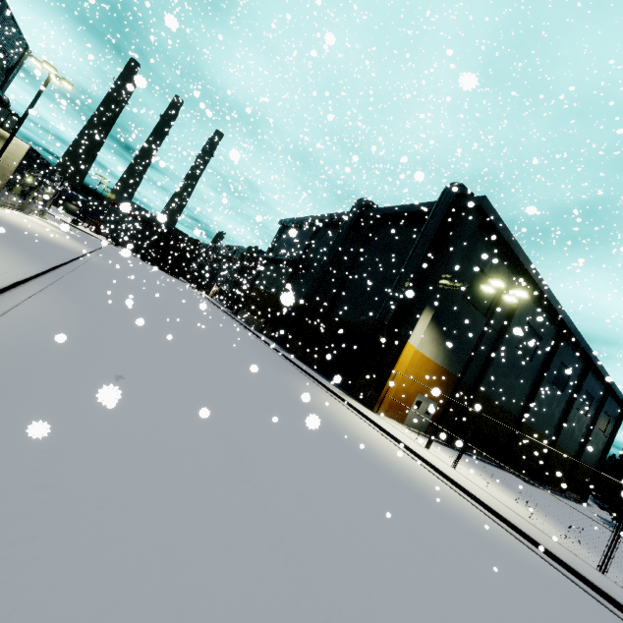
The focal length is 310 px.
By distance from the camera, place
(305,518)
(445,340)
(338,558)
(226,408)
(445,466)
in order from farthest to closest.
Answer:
(445,340) > (445,466) > (226,408) > (305,518) > (338,558)

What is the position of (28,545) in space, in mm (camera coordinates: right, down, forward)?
(-2290, 1893, 2549)

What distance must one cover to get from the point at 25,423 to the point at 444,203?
23.2 m

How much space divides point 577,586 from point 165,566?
11.7m

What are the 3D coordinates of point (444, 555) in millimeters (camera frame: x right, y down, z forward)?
(2671, 4890, 6317)

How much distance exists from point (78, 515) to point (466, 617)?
549 cm

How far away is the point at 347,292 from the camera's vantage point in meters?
28.1

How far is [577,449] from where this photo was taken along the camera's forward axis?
4161 cm

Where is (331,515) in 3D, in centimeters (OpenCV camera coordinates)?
(36, 357, 552)

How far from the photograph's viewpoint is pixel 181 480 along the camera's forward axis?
4353mm

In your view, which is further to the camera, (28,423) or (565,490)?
(565,490)

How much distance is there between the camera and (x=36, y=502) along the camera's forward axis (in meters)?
2.94

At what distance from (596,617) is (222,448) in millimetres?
9573

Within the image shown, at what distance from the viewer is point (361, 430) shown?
1388 centimetres

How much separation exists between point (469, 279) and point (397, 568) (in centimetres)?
2144

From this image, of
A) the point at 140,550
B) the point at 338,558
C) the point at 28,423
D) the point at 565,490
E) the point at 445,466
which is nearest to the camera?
the point at 140,550

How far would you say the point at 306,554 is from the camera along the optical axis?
13.8 ft

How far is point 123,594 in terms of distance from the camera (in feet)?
8.43

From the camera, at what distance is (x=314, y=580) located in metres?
3.83

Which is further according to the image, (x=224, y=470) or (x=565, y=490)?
(x=565, y=490)

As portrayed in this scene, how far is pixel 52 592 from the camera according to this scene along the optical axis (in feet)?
7.70

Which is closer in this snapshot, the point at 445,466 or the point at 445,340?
the point at 445,466

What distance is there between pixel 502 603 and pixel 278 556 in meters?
4.77
